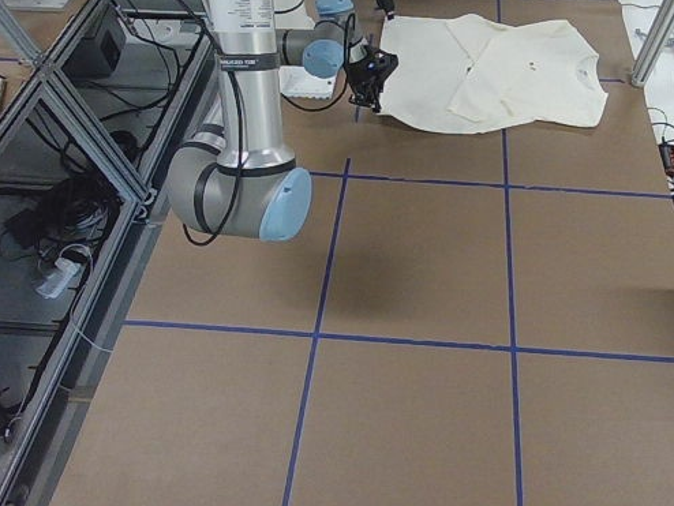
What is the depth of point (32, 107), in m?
1.513
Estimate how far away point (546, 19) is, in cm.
160.2
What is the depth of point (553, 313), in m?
1.053
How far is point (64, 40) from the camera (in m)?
1.625
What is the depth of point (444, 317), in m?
1.045
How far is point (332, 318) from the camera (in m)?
1.043
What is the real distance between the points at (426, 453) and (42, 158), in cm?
217.2
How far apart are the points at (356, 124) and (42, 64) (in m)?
1.024
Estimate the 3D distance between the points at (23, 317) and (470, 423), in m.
1.722
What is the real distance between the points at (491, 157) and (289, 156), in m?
0.660
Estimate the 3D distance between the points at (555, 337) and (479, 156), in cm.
48.9
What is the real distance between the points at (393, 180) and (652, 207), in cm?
62.5
